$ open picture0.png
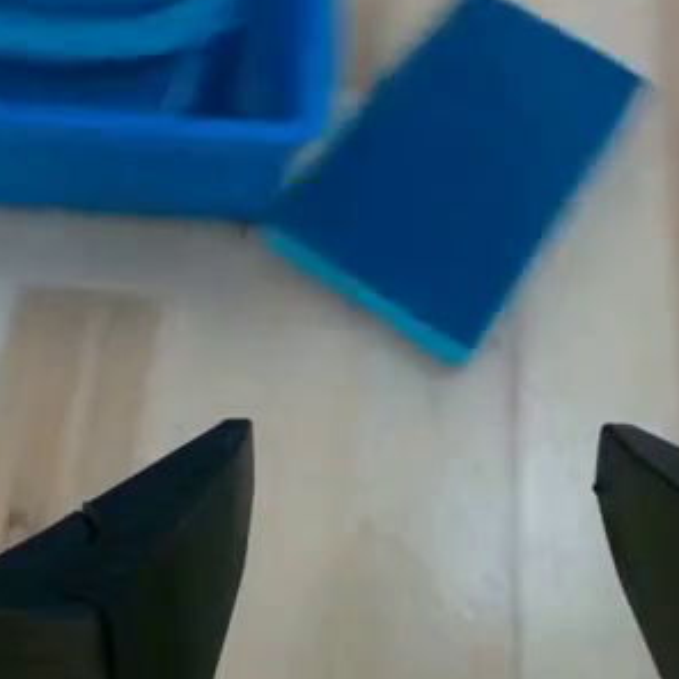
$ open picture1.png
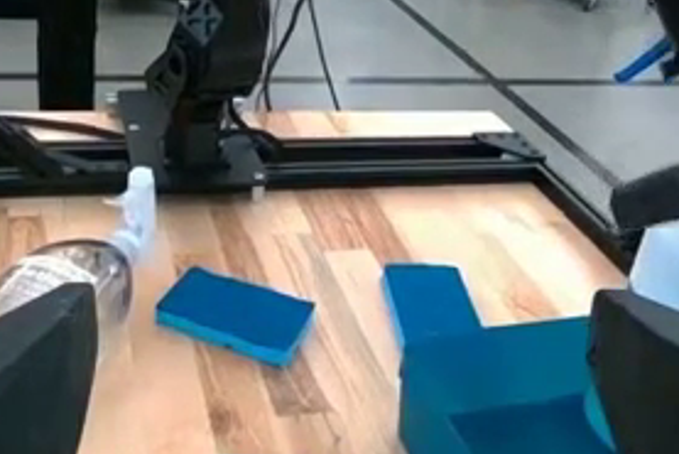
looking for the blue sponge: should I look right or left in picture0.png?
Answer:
right
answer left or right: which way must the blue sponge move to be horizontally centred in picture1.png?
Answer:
right
